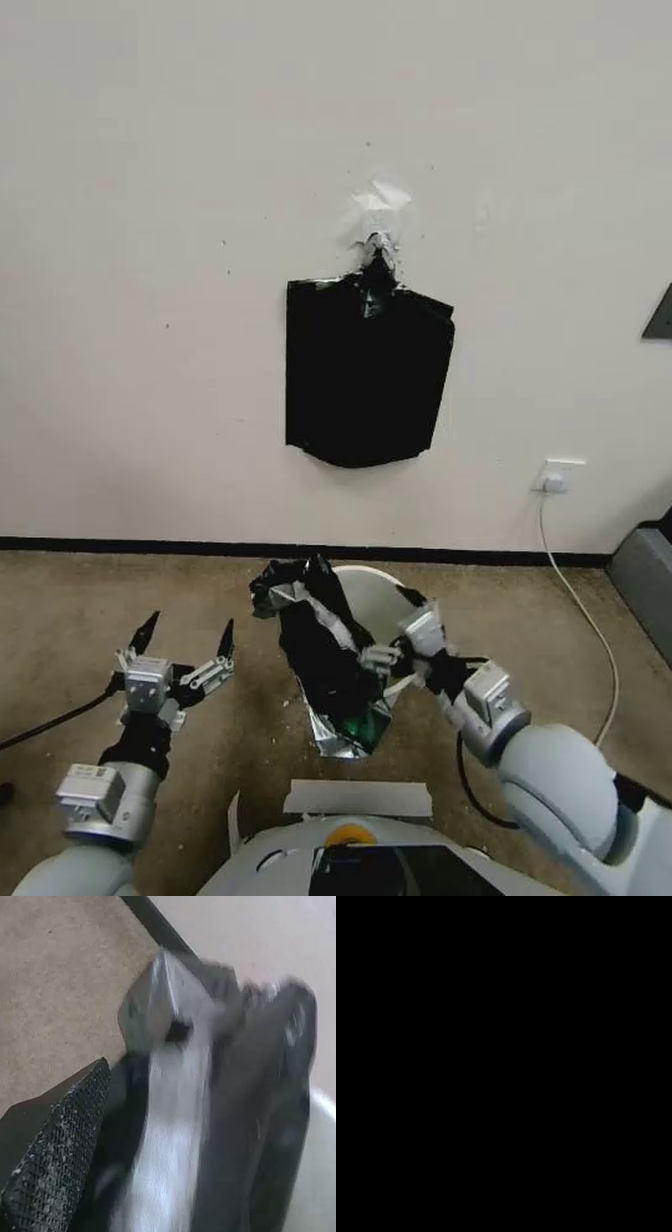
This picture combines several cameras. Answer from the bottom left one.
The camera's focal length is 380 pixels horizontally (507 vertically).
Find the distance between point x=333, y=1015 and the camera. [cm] 52.4 cm.
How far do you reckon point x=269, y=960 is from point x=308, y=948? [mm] 79 mm.
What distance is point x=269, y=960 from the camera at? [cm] 59.9 cm.
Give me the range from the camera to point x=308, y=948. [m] 0.531 m.
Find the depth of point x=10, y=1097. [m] 0.583 m.
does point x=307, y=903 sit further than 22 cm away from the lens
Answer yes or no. Yes.
